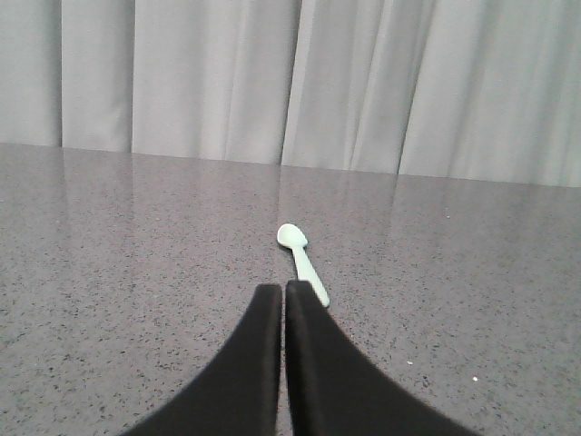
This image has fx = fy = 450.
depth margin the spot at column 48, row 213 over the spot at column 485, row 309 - 4.2in
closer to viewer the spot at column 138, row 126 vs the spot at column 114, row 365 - The spot at column 114, row 365
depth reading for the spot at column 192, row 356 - 11.9in
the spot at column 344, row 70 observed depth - 31.8in
